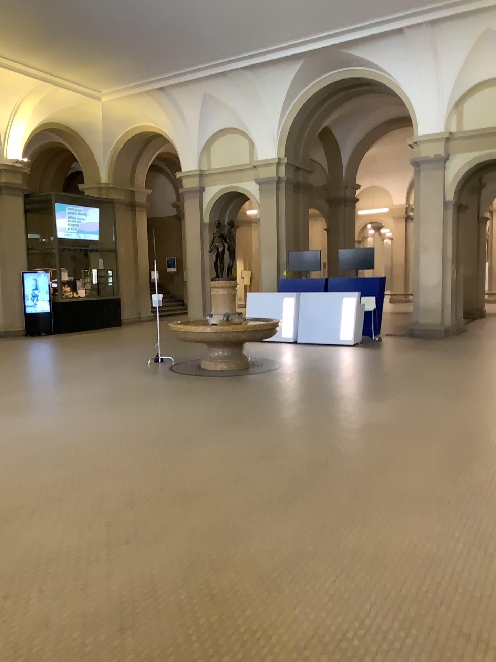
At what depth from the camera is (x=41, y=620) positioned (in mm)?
2545

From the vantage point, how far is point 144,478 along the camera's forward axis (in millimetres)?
4281

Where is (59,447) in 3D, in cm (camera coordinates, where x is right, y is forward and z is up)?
(-170, 498, -112)

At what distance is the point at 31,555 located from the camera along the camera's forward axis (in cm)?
314

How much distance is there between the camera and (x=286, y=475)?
4.27 m

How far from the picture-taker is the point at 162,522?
3.54 meters

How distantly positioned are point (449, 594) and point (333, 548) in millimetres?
690

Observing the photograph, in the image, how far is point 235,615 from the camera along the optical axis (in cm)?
256

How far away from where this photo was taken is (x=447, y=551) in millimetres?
3102

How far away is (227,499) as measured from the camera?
3871 millimetres

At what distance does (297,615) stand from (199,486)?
5.48 ft

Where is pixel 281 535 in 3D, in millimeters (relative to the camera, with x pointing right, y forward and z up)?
(211, 3340, -1287)

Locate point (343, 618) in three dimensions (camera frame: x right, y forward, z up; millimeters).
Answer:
(446, 2529, -1356)

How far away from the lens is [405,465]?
4.41m
